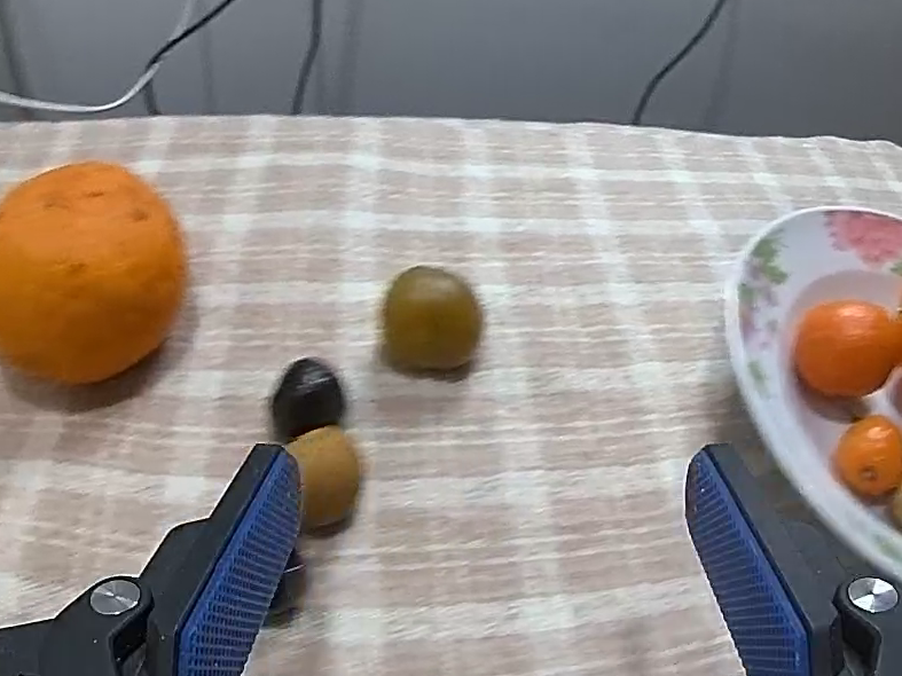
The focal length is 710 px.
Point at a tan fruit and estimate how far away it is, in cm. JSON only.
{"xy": [326, 474], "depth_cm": 17.0}
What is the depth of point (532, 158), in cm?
32.0
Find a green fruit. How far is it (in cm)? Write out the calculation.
Position in the image: (431, 317)
Endpoints: (431, 266), (431, 376)
Size in the image = 376 - 266 = 110 px
Actual size ≈ 3.4 cm
Distance = focal length · actual size / size in the image = 710 · 3.4 / 110 = 21.9 cm
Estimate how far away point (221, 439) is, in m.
0.19
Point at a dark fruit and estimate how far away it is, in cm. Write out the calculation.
Position in the image: (311, 394)
Endpoints: (269, 410), (342, 384)
Size in the image = √((342 - 269)² + (410 - 384)²) = 77 px
Actual size ≈ 2.2 cm
Distance = focal length · actual size / size in the image = 710 · 2.2 / 77 = 20.3 cm
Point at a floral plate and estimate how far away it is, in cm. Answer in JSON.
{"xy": [750, 289], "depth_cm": 22.6}
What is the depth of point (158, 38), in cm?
43.3
